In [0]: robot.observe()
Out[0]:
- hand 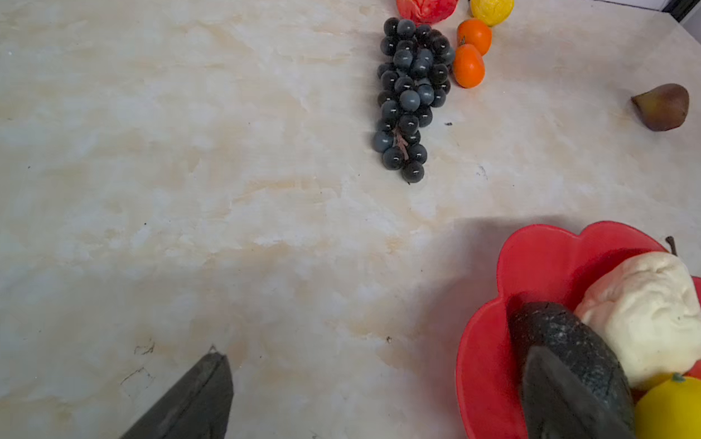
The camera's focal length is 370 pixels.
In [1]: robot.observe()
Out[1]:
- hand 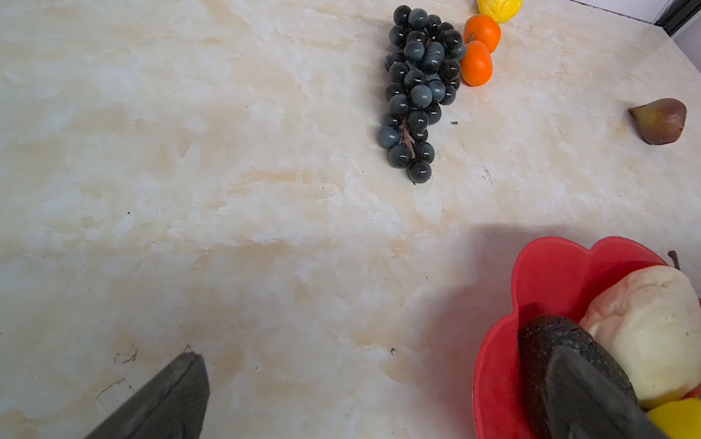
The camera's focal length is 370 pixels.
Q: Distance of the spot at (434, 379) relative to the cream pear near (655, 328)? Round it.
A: Roughly 0.14 m in a straight line.
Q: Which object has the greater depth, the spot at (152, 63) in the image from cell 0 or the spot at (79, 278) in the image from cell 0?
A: Farther: the spot at (152, 63) in the image from cell 0
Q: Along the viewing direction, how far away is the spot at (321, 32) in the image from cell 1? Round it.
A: About 0.35 m from the camera.
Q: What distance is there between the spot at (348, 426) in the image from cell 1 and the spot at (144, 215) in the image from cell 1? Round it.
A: My estimate is 0.16 m.
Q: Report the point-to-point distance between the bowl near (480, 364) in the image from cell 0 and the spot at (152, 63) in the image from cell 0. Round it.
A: They're about 0.34 m apart.
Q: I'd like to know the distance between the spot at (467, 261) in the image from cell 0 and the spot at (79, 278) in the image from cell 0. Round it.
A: The distance is about 0.26 m.
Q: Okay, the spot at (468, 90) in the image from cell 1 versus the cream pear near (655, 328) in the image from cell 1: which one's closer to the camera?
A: The cream pear near (655, 328) in the image from cell 1 is closer to the camera.
